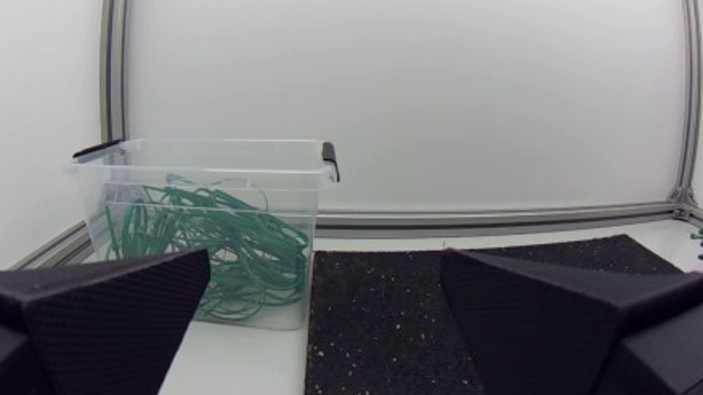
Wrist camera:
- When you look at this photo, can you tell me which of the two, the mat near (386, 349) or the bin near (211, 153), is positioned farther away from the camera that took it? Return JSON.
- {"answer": "bin"}
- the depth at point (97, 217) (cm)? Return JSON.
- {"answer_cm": 30.5}
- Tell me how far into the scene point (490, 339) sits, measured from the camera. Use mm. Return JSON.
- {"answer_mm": 80}
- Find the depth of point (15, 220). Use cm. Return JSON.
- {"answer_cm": 31.9}
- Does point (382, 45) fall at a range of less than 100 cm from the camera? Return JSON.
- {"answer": true}
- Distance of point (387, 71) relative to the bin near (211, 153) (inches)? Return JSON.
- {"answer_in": 12.7}
